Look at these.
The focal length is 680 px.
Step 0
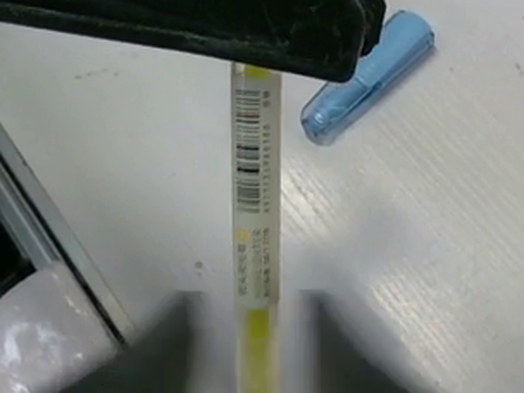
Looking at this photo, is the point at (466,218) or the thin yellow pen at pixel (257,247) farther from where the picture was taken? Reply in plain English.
The point at (466,218) is farther.

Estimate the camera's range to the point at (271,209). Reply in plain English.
Its depth is about 13.6 centimetres.

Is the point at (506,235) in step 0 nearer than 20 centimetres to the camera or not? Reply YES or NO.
NO

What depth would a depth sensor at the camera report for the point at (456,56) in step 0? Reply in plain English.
The camera is 35.9 centimetres from the point at (456,56) in step 0.

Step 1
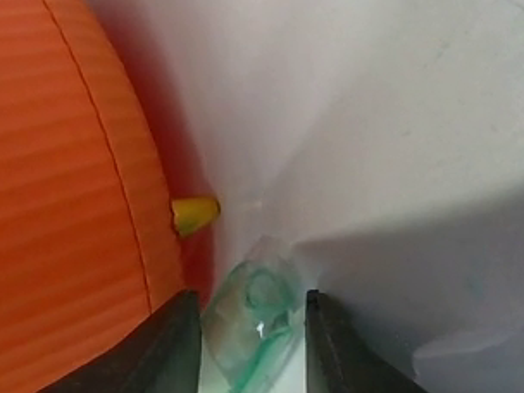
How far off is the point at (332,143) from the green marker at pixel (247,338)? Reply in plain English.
My estimate is 5.9 centimetres.

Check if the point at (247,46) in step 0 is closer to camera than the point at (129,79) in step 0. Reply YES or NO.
YES

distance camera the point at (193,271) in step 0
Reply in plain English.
The camera is 35.0 centimetres from the point at (193,271) in step 0.

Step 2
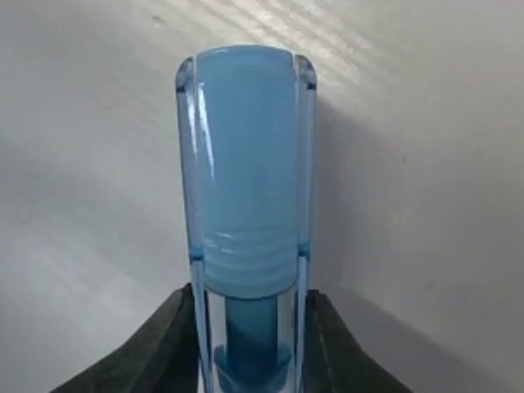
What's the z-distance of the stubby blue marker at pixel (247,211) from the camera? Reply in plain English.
It's 13.4 centimetres away.

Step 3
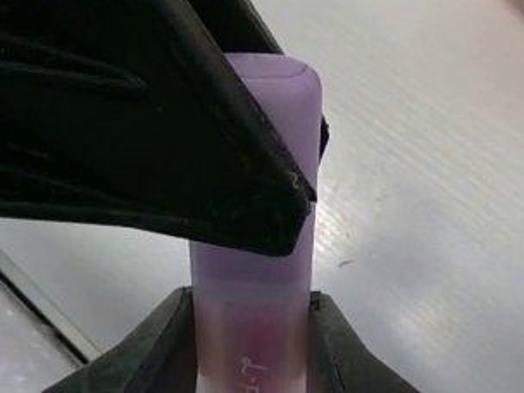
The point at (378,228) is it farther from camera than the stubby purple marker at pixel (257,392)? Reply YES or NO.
YES

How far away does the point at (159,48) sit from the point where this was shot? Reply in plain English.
Close to 9.5 centimetres.

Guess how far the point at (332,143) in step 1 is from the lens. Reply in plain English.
About 12.8 centimetres.

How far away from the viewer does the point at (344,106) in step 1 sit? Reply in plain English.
The camera is 12.1 centimetres from the point at (344,106) in step 1.

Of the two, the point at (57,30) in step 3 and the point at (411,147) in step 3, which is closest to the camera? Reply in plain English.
The point at (57,30) in step 3 is nearer the lens.

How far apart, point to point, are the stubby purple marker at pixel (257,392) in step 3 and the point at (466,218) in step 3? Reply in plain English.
approx 18.8 centimetres

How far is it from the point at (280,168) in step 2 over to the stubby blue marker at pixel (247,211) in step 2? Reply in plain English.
Looks like 1.1 centimetres.

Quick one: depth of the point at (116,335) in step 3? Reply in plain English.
Close to 33.0 centimetres.

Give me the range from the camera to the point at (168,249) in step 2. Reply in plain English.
It's roughly 17.8 centimetres from the lens.

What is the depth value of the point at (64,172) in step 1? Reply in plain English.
It's roughly 15.0 centimetres from the lens.

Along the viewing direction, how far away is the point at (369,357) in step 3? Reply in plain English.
I'd estimate 10.2 centimetres.

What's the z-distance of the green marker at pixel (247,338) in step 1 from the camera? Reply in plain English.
16.3 centimetres.

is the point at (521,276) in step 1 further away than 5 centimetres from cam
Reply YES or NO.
YES

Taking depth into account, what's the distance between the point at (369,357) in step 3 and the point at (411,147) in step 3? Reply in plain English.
About 22.8 centimetres.

